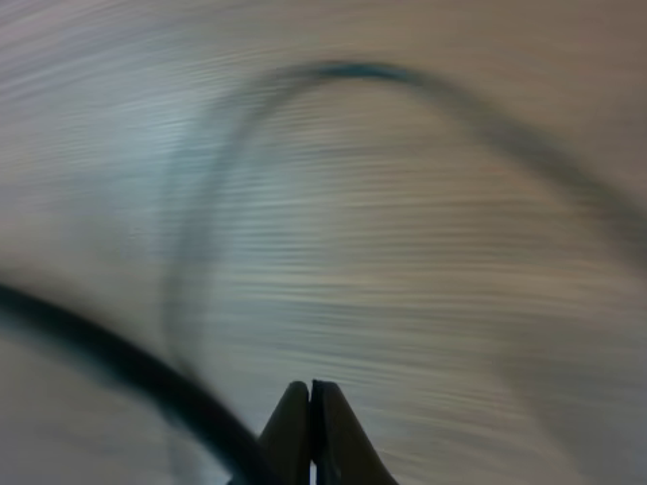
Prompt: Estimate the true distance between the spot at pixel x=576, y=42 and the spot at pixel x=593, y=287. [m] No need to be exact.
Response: 0.07 metres

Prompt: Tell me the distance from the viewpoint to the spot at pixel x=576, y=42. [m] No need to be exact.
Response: 0.13 metres

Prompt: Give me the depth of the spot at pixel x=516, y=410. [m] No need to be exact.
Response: 0.14 metres

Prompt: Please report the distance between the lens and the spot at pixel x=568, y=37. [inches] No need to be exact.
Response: 5 inches

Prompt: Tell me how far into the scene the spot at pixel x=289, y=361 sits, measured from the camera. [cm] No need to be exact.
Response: 17 centimetres

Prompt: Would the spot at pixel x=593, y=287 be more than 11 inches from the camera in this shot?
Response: Nope

